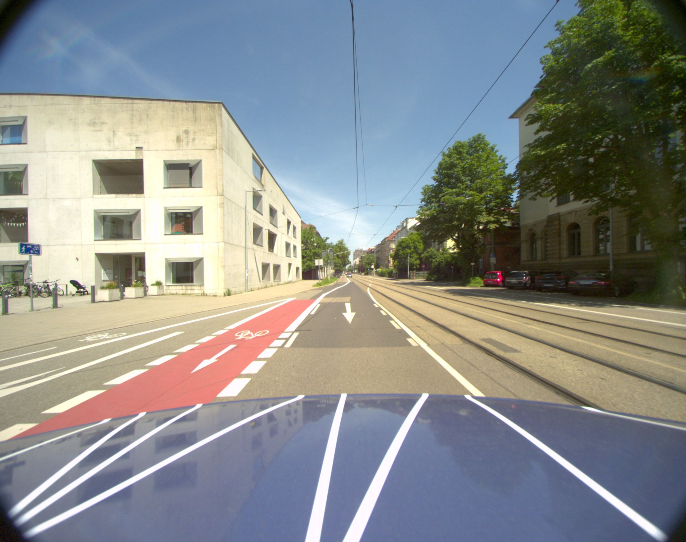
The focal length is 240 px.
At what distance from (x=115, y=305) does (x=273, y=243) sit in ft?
61.9

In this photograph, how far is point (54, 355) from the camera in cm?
560

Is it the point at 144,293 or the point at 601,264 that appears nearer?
the point at 144,293

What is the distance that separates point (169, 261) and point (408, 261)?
138ft

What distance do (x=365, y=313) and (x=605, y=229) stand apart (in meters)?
21.2

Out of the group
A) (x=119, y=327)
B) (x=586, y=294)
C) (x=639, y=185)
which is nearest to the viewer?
(x=119, y=327)

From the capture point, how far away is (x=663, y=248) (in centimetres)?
1040

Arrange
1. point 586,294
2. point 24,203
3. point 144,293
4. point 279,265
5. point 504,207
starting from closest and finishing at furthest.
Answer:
point 586,294 → point 144,293 → point 24,203 → point 504,207 → point 279,265

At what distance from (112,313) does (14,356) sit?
562 centimetres

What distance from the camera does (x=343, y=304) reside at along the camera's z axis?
44.9ft

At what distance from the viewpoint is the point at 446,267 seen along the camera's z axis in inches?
1388

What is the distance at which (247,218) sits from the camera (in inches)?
823

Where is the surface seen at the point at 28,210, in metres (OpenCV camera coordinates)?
(-22.26, -4.42, 16.99)

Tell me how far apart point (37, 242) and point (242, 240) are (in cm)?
1353

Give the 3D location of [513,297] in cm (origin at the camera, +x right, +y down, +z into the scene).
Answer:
(1125, 157, 1605)

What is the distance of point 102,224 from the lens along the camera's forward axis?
17375mm

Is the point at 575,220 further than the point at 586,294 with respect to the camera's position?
Yes

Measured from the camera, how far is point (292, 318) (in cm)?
902

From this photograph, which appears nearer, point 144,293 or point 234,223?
point 144,293

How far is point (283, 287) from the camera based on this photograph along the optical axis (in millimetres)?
27100

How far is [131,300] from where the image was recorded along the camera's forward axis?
14211 millimetres

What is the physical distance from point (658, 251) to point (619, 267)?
8.69 metres

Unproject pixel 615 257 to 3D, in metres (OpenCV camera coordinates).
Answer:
(19.54, -1.16, 17.34)
